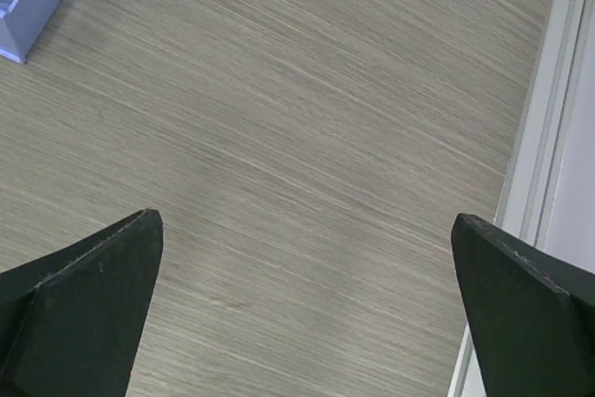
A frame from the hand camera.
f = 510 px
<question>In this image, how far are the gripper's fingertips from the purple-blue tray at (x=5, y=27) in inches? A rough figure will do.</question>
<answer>10 inches.</answer>
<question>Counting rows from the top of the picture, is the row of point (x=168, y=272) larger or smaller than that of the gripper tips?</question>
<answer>Larger.</answer>
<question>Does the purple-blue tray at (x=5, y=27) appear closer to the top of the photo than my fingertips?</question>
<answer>Yes.</answer>
